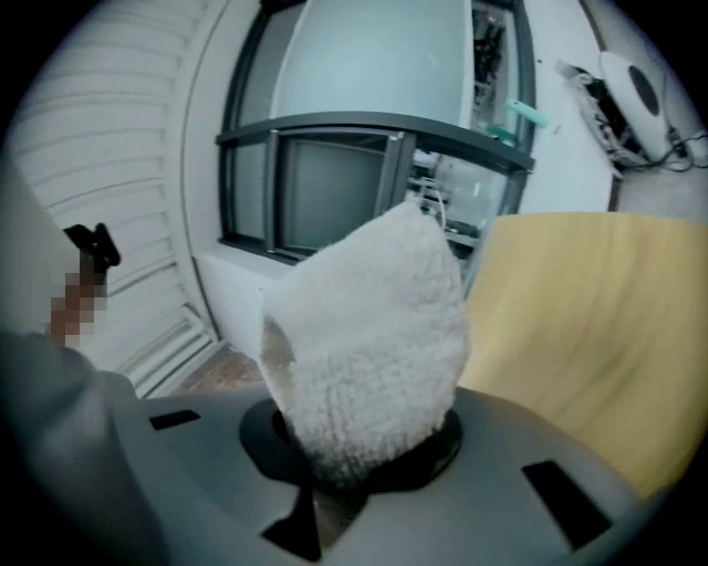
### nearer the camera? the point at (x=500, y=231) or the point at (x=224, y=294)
the point at (x=500, y=231)

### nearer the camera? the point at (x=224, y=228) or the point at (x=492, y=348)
the point at (x=492, y=348)

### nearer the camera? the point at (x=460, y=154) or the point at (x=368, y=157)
the point at (x=460, y=154)

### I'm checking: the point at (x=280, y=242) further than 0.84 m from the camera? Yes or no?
yes

